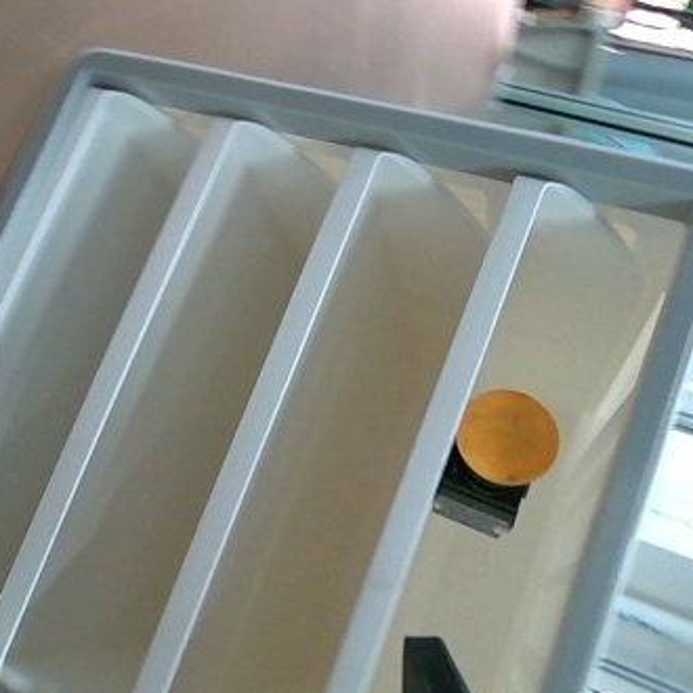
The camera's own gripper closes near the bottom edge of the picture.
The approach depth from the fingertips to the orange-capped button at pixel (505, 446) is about 145 mm.
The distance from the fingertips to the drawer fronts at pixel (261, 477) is 156 mm.
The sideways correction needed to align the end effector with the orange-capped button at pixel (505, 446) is 108 mm to the right.
